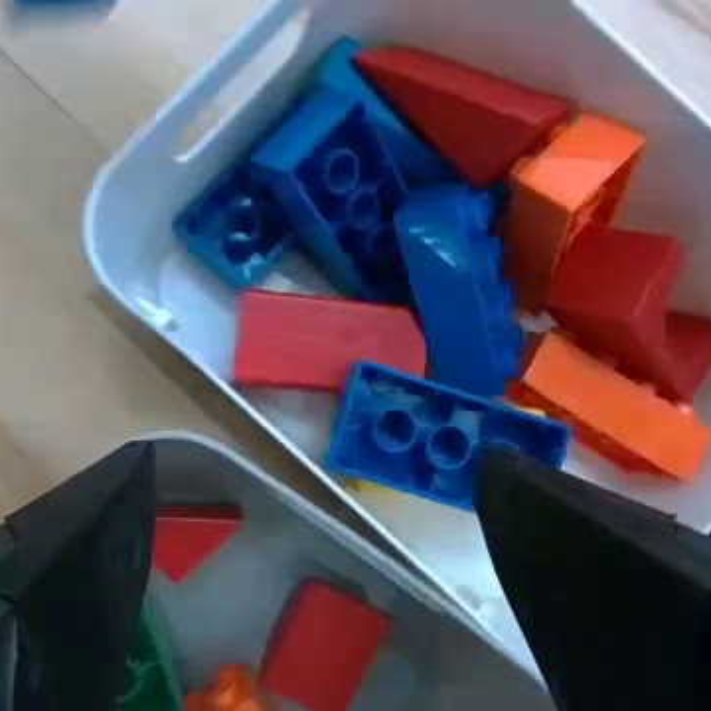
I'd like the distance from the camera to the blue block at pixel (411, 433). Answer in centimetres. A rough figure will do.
18 cm.

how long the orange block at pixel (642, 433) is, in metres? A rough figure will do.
around 0.06 m

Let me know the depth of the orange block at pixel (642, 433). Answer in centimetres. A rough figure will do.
It's 20 cm away.

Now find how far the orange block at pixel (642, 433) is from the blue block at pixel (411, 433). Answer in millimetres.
Close to 81 mm.

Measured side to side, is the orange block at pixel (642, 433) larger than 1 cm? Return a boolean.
True

